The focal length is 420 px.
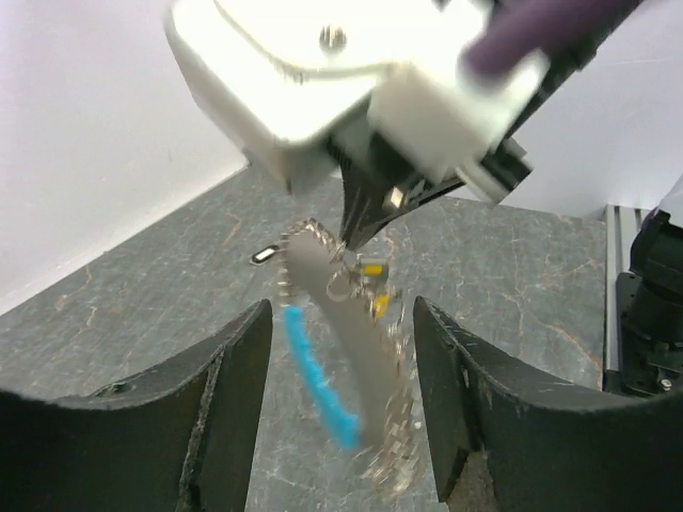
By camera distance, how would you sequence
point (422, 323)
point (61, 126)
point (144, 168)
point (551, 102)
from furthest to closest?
1. point (144, 168)
2. point (551, 102)
3. point (61, 126)
4. point (422, 323)

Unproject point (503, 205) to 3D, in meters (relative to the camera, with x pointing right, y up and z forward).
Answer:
(0.268, 0.090, 0.721)

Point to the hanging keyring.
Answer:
[363, 384]

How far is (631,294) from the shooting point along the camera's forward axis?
0.502m

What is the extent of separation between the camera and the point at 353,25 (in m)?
0.080

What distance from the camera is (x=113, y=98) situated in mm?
655

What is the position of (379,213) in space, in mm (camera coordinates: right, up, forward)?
(14, 20, 191)

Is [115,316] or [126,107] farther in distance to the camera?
[126,107]

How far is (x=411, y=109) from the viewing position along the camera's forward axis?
0.077 m

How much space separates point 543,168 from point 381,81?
715 millimetres

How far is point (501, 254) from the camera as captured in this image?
0.603m

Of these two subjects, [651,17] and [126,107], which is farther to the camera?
[126,107]

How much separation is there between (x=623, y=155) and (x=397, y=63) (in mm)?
721

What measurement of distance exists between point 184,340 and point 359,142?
1.533ft

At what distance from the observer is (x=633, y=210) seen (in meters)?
0.681

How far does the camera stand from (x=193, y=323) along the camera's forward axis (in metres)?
0.516

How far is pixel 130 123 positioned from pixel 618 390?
0.774 m

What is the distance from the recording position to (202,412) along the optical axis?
0.078 metres
